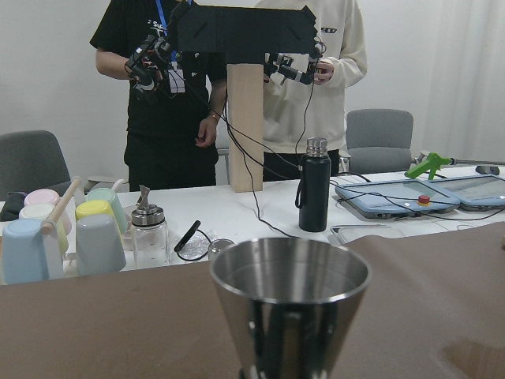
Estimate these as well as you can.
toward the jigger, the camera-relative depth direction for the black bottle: closer
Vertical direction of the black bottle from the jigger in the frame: up
